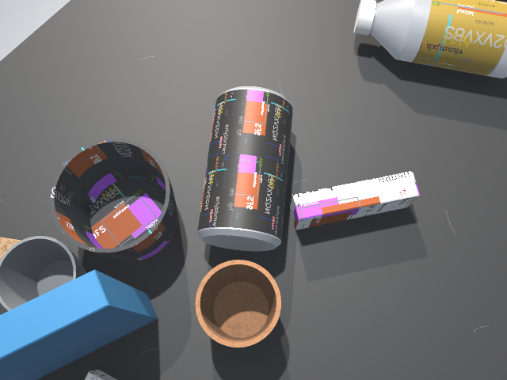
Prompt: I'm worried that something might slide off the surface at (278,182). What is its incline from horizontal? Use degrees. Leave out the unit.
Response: 54

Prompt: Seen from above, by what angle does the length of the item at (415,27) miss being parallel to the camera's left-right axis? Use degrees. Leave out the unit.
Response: 12

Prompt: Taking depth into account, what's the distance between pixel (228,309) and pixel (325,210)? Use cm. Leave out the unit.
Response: 11

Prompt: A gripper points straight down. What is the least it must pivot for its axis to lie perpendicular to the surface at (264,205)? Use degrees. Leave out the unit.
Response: 32

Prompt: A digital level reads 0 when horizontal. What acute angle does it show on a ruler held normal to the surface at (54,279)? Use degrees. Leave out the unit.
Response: 90

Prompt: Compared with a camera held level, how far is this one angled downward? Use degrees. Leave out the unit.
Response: 73

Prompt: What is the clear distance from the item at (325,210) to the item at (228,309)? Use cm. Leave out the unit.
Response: 5

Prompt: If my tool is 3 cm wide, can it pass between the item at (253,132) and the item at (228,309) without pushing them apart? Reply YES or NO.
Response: NO

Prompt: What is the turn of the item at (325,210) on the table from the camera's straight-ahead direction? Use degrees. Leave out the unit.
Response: 80

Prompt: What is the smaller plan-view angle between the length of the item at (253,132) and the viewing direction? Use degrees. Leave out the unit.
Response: 7

